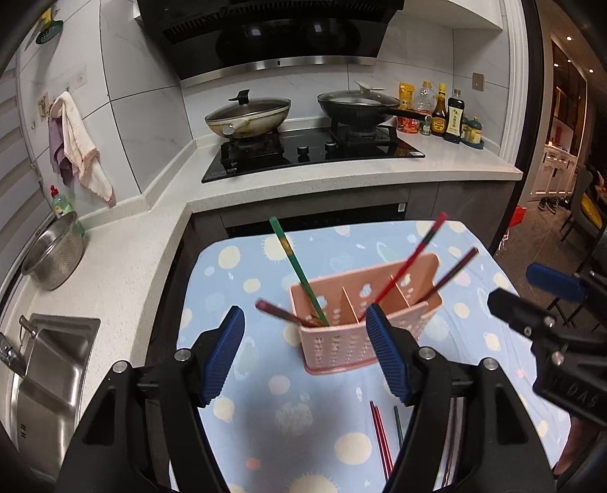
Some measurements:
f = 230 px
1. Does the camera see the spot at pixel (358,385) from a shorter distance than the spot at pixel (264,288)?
Yes
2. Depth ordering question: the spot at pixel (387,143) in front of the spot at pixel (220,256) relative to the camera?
No
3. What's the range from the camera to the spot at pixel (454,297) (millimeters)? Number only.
369
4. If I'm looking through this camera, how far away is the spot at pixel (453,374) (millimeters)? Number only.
62
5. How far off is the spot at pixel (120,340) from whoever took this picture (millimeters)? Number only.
278
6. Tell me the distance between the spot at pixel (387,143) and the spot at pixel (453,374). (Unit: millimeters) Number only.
878
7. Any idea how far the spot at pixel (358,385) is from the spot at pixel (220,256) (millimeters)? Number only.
375
